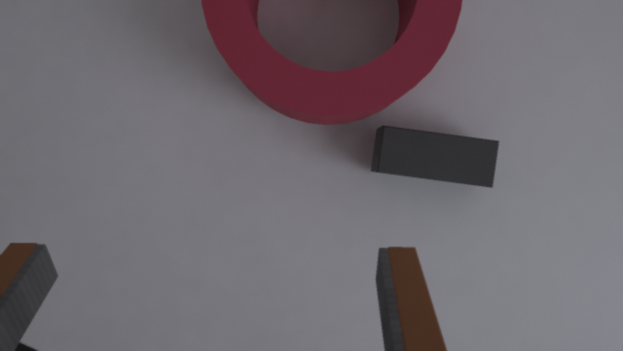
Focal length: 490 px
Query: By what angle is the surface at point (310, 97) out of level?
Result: 0°
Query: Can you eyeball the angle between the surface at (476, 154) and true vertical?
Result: 90°
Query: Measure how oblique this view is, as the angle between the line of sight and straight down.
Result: 1°
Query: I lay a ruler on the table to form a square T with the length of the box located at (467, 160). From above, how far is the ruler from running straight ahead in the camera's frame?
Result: 8°
